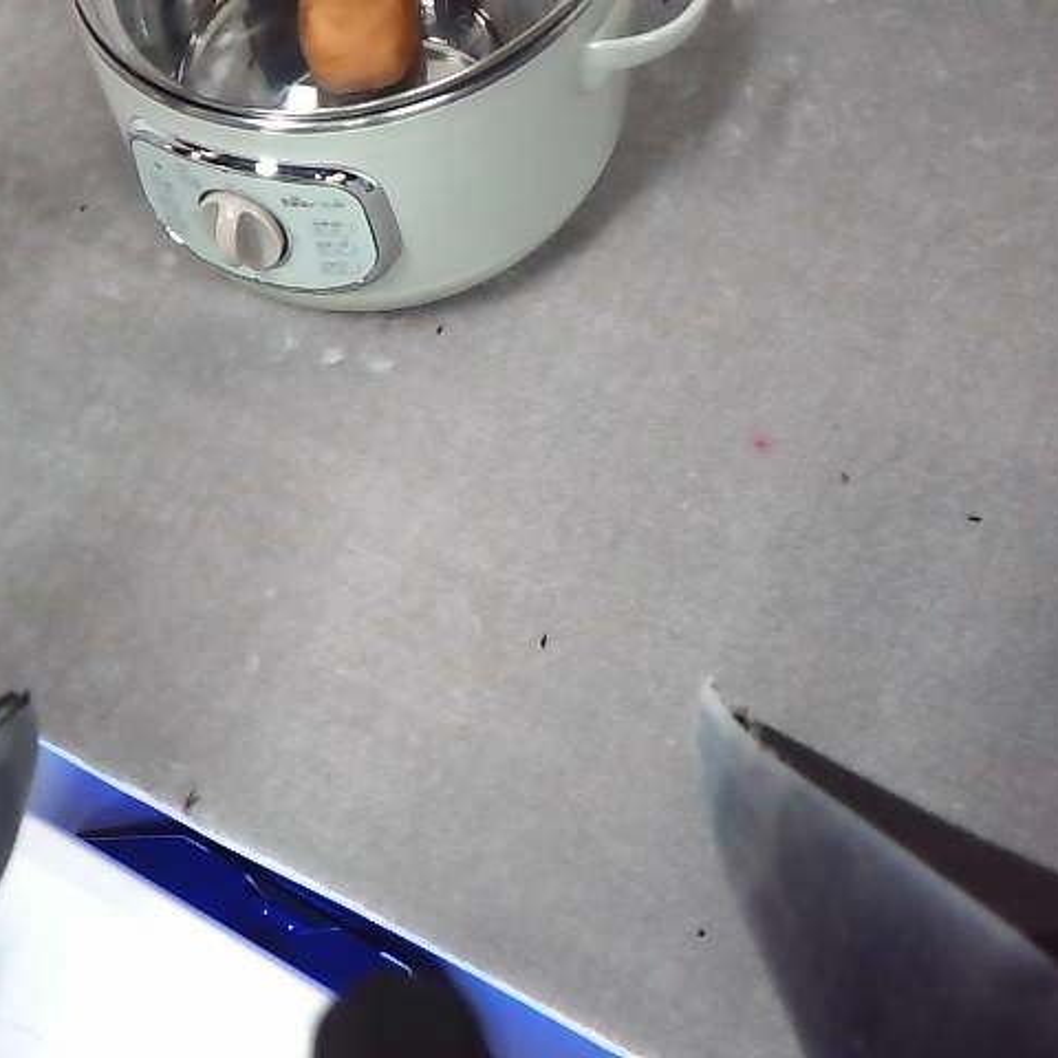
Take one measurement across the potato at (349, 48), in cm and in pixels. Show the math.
True size ~ 5.5 cm
Edge pixels: (303, 48), (422, 48)
Size in the image = 422 - 303 = 119 px
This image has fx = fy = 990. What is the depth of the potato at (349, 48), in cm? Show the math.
Depth = focal length * true size / size in the image = 990 * 5.5 / 119 = 45.8 cm
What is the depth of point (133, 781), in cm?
41.7
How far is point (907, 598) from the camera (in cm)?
40.8
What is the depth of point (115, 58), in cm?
39.8
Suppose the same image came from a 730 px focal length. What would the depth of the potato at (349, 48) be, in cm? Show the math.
Depth = focal length * true size / size in the image = 730 * 5.5 / 119 = 33.7 cm
